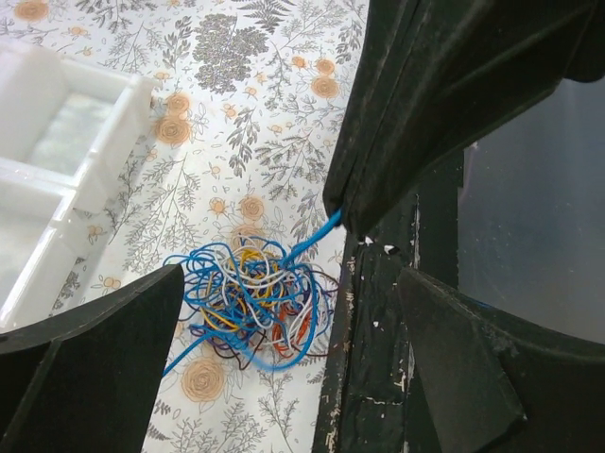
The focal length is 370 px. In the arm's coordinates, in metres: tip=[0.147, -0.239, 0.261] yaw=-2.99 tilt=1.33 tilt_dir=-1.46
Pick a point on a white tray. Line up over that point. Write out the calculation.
White tray: pixel (74, 117)
Going straight down, the gripper lands at: (291, 274)
Error right in the picture: about -0.225 m
Error up in the picture: about 0.256 m
Picture right, in the arm's axes = (cos(yaw), sin(yaw)) = (cos(-2.99), sin(-2.99)) = (-0.989, -0.151)
Picture up, in the arm's axes = (-sin(yaw), cos(yaw)) = (0.151, -0.989)
Move = error right * picture right + error up * picture up = -0.225 * (-0.989, -0.151) + 0.256 * (0.151, -0.989) = (0.261, -0.219) m
Goal = tip + move = (0.147, -0.239) + (0.261, -0.219) = (0.408, -0.458) m
Distance to move = sqrt(0.261^2 + (-0.219)^2) = 0.341 m
Lined up already (within 0.02 m)? 0.341 >= 0.02, so no
